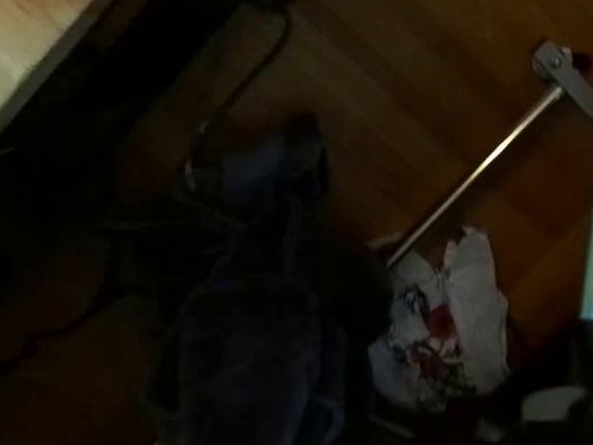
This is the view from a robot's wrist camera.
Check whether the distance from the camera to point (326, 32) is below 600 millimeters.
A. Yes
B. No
B. No
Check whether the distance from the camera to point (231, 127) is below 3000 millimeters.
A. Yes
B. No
A. Yes
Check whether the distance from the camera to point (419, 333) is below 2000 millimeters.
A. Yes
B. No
A. Yes
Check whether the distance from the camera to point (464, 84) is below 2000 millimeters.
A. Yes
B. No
A. Yes
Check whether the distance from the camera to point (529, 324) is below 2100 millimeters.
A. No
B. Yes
B. Yes
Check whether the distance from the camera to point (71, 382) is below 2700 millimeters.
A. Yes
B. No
A. Yes
